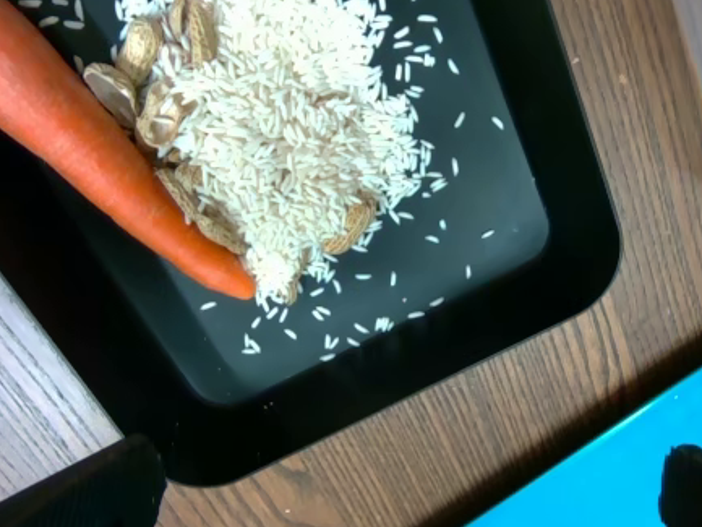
In relation to the black tray at (543, 278), is the carrot at (55, 132) right or left in the image?

left

In the displayed image, does the carrot at (55, 132) lie down or up relative to the black tray at (543, 278)?

up

fingertips short of the carrot at (55, 132) after moving the gripper 3.8 centimetres forward? Reply YES or NO.

YES

